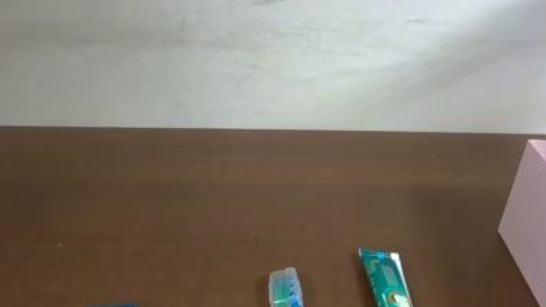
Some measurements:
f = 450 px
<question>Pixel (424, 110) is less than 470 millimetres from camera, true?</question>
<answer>no</answer>
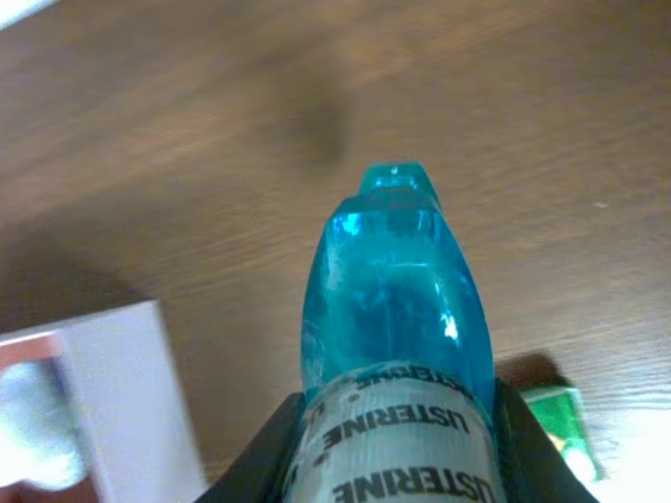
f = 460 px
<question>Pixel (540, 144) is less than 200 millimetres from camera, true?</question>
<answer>no</answer>
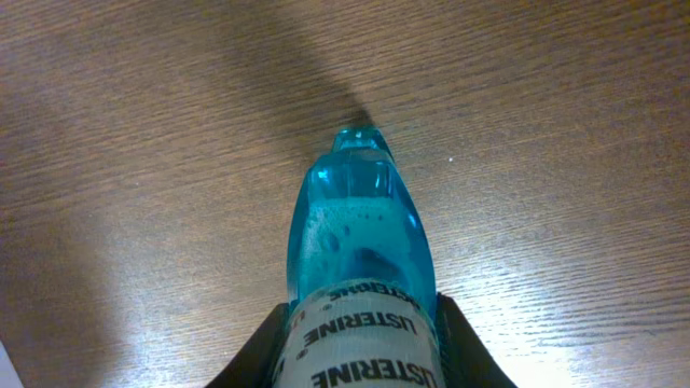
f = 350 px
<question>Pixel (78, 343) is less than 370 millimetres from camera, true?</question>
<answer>yes</answer>
